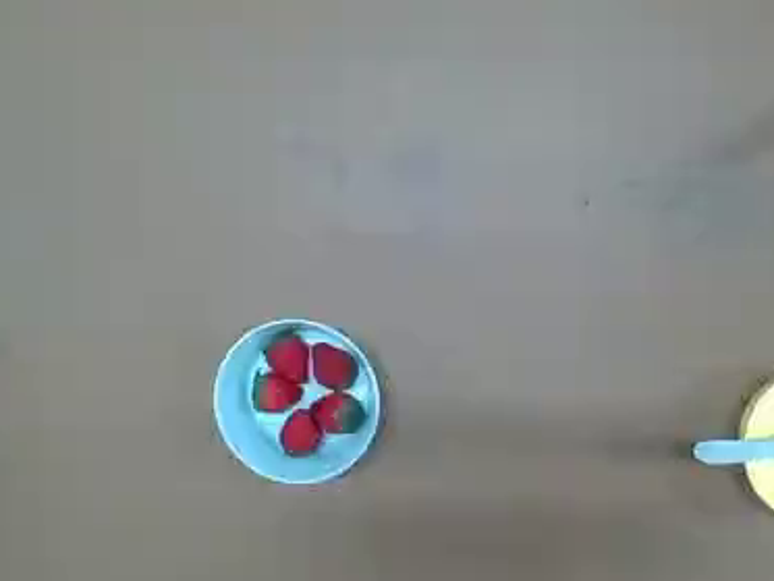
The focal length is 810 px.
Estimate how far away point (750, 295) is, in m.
0.606
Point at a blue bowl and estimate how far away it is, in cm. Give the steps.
Location: (250, 432)
Edges: (214, 402), (378, 402)
Apparent size = 378 - 214 = 164 px
Real size ≈ 11.9 cm
Depth = focal length × real size / apparent size = 810 × 11.9 / 164 = 58.8 cm
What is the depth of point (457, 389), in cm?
61.9
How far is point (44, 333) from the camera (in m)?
0.621
